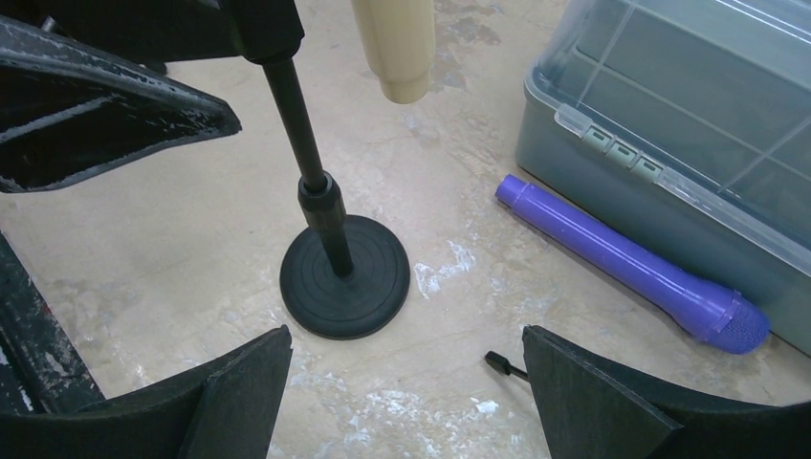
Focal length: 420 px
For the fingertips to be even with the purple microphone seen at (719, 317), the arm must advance 9.9cm.
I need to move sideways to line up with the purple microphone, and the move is 23.4cm right.
